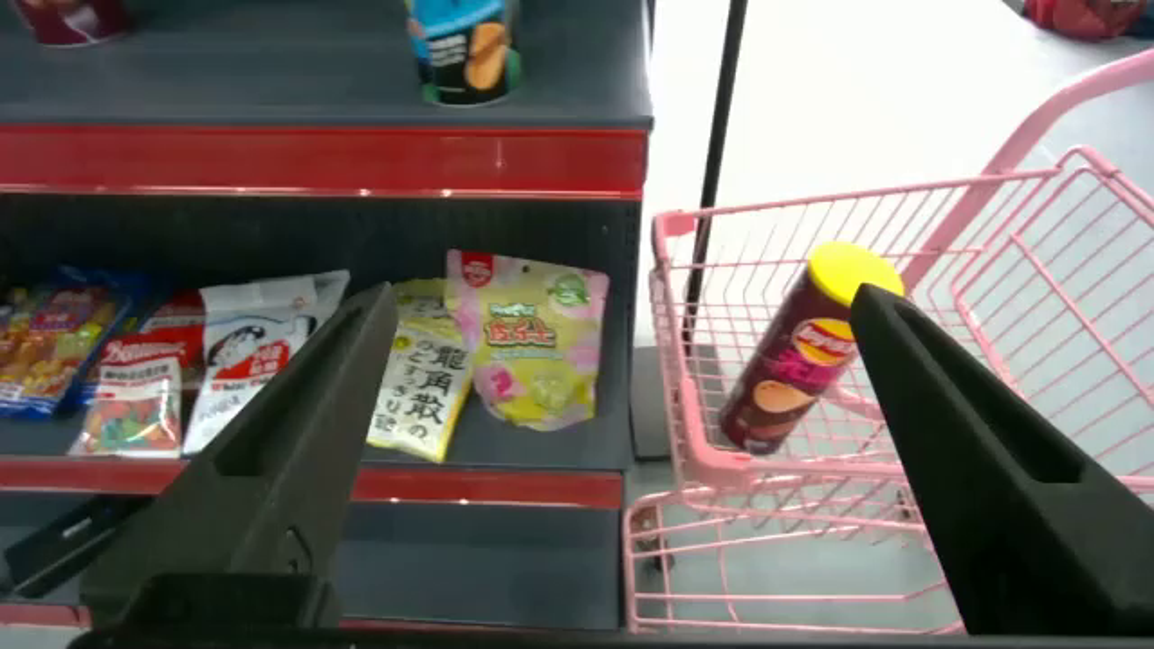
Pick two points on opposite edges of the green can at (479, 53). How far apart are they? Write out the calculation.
Real span ≈ 5.7 cm
Edges: (415, 53), (516, 53)
Span in the image = 516 - 415 = 101 px
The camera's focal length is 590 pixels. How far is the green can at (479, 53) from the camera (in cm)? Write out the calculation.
Depth = focal length * real span / span in the image = 590 * 5.7 / 101 = 33.3 cm
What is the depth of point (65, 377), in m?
0.73
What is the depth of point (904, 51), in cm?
260.9
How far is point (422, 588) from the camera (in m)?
0.96
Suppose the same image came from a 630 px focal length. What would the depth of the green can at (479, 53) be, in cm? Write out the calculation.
Depth = focal length * real span / span in the image = 630 * 5.7 / 101 = 35.6 cm
